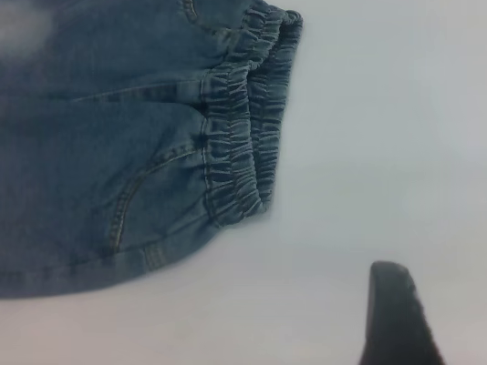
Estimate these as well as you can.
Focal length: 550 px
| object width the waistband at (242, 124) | 6.8 cm. |
